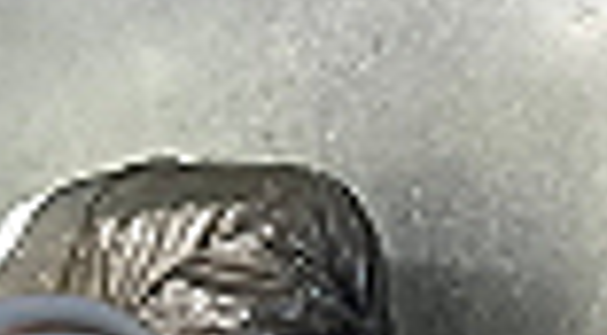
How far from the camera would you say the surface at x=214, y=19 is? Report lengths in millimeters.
1124 millimeters, roughly.
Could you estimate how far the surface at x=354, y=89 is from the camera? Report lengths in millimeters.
I'd estimate 883 millimeters.
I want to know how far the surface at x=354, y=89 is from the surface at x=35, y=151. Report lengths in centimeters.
Approximately 89.0 centimeters.
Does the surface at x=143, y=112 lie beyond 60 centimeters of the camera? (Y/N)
Y
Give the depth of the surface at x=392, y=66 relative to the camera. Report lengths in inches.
Its depth is about 33.0 inches.
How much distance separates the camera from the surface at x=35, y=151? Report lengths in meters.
Somewhere near 1.543 meters.
